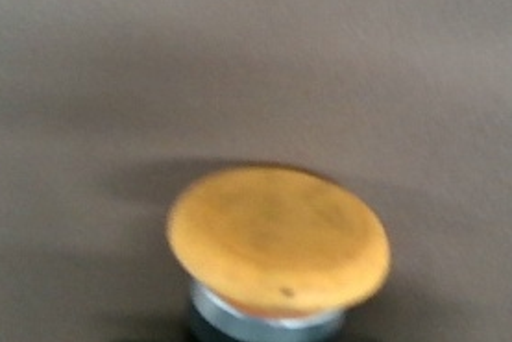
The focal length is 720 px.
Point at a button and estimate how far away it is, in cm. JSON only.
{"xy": [278, 252], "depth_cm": 11.9}
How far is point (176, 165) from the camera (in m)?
0.141
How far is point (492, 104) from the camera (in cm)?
13.3
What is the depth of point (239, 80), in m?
0.133
